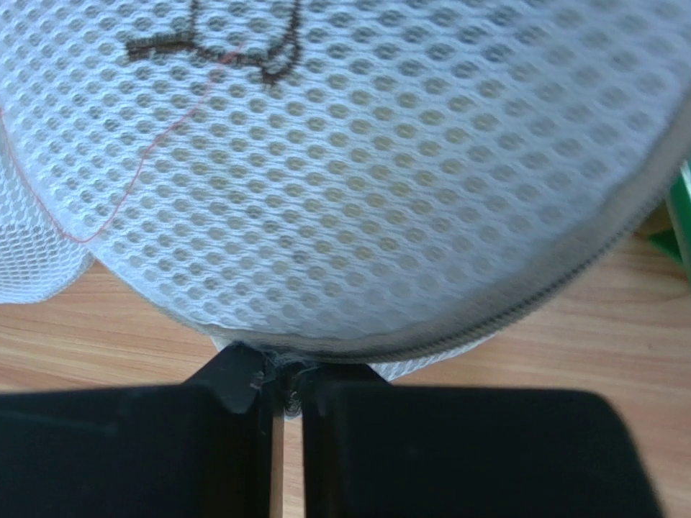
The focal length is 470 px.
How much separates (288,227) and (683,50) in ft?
0.218

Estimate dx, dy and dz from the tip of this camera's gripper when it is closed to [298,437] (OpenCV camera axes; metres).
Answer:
(-0.007, 0.073, 0.084)

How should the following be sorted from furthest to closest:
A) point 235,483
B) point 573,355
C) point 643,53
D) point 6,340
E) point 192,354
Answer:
point 6,340 > point 192,354 > point 573,355 > point 643,53 > point 235,483

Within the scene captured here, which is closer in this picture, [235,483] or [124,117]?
[235,483]

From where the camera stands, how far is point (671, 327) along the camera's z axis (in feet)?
0.590

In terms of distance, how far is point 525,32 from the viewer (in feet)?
0.245

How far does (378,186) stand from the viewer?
0.083 meters

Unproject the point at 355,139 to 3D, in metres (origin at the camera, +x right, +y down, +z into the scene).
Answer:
(0.001, -0.021, 0.081)

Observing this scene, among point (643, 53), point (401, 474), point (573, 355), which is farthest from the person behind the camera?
point (573, 355)

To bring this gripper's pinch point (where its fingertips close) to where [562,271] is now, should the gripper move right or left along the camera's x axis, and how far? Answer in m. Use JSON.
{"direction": "right", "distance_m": 0.053}

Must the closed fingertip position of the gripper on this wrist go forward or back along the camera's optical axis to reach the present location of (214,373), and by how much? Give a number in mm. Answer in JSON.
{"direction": "back", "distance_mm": 63}

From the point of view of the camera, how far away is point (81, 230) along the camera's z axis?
0.311ft

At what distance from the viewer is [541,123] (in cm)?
7.7

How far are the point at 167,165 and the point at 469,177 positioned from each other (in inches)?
2.21

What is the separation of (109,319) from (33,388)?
87 millimetres

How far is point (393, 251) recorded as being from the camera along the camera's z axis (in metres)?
0.085

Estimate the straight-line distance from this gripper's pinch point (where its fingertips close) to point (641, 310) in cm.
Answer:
12.8

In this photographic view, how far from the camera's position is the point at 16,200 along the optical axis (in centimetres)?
14.3

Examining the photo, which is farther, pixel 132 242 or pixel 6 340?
pixel 6 340

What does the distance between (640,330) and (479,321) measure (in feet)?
0.421

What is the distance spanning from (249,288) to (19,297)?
15.8 cm

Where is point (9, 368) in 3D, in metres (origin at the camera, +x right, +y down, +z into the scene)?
(-0.210, 0.069, 0.267)

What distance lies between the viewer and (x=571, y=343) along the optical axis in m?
0.189

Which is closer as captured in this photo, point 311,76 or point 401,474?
point 401,474

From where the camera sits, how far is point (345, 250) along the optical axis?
0.087 m

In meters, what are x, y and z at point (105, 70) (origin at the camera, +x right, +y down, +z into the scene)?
(-0.047, -0.037, 0.085)
